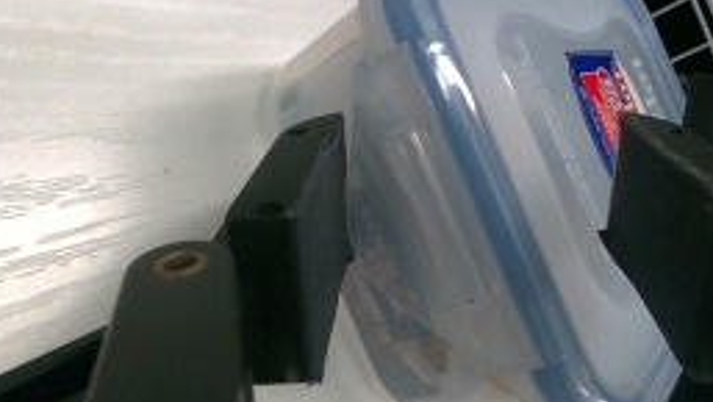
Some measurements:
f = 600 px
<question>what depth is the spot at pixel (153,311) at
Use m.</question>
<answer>0.065 metres</answer>
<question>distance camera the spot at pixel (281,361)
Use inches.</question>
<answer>3.3 inches</answer>
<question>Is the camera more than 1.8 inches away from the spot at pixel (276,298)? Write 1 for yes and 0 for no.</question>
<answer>1</answer>
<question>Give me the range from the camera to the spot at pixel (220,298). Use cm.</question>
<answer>6.6 centimetres</answer>
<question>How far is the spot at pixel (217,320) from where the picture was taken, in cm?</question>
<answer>6.3 centimetres</answer>
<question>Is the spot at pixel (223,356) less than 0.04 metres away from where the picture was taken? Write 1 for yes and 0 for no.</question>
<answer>0</answer>
